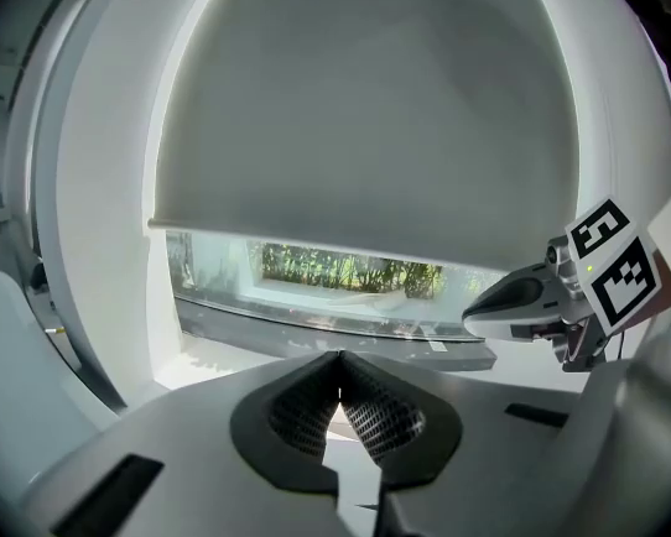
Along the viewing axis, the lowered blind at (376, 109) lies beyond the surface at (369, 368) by 0.101 m.
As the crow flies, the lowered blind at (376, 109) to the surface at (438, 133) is 0.086 m.
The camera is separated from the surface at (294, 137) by 0.207 m.
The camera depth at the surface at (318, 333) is 0.471 m.
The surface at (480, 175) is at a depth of 0.201 m.
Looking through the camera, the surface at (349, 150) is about 0.208 m away.
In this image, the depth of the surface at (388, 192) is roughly 0.220 m.
